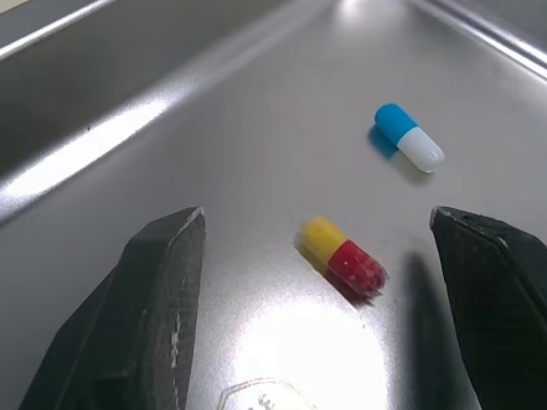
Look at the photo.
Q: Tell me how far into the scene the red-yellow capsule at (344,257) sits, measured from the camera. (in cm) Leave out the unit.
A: 9.7
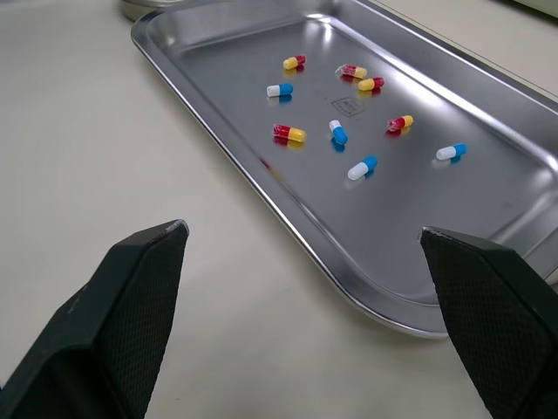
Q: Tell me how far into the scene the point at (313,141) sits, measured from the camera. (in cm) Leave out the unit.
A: 21.6
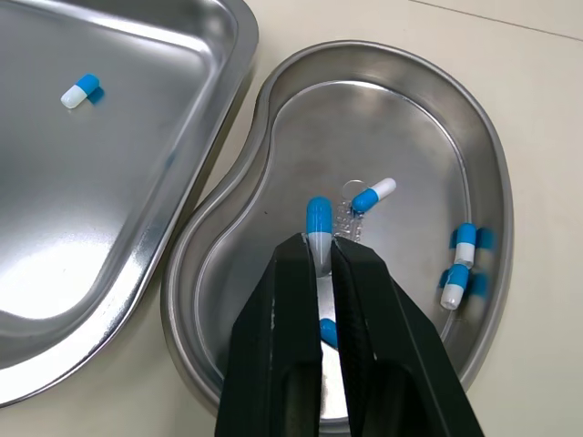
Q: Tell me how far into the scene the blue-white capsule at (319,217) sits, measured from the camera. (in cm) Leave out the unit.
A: 11.8
